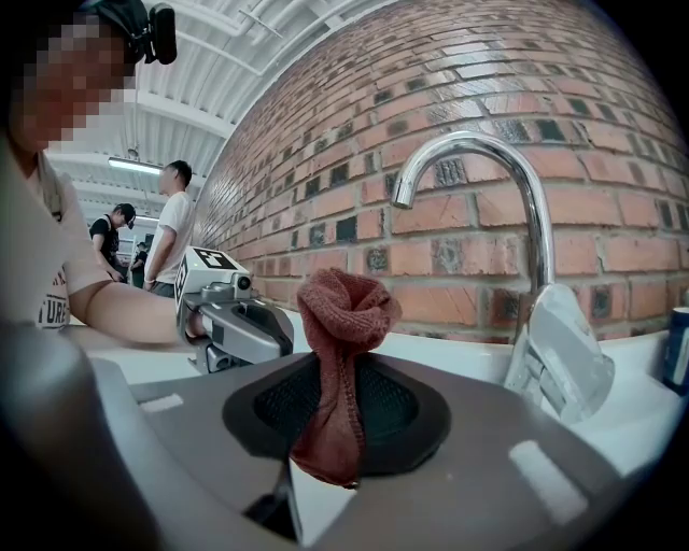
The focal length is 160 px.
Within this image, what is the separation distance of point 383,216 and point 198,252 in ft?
0.91

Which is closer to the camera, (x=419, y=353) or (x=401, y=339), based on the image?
(x=419, y=353)

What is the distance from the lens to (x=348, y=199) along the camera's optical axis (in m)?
0.29

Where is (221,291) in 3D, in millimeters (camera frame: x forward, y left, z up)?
(166, 145, -22)

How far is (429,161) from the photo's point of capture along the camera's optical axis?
5.04 inches

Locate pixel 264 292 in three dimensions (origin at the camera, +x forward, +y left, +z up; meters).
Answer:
(0.457, 0.237, -0.058)

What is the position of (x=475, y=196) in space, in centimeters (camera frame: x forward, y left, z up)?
(16.9, -17.4, 10.1)

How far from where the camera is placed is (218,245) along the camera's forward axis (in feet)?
2.90

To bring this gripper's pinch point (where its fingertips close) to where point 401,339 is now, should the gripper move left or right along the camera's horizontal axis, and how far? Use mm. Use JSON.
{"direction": "right", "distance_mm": 88}

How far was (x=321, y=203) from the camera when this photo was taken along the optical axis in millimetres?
331

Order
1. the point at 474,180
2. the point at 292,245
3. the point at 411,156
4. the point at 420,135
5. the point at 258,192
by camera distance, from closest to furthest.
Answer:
1. the point at 411,156
2. the point at 474,180
3. the point at 420,135
4. the point at 292,245
5. the point at 258,192

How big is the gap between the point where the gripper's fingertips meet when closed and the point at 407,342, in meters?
0.14

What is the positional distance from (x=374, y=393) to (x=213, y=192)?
203.8cm

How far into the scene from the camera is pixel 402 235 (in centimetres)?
22.9

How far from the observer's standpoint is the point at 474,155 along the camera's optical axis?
164mm

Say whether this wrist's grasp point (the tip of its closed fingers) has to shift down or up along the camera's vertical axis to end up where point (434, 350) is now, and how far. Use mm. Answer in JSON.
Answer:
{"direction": "down", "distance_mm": 44}

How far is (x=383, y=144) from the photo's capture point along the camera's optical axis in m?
0.25

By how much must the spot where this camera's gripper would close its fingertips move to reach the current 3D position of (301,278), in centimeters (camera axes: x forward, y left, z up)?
(25.0, 8.6, 4.1)

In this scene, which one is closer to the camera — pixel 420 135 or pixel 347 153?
pixel 420 135

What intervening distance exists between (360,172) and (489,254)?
25.1cm

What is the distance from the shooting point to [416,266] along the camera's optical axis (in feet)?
0.71

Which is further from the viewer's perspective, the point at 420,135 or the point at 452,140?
the point at 420,135

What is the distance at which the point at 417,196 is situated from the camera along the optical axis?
0.710ft

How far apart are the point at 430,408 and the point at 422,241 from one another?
20.7 cm

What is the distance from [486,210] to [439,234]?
0.230 ft

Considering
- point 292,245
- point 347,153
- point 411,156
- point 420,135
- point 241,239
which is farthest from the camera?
point 241,239

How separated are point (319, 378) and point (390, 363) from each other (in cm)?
4.7
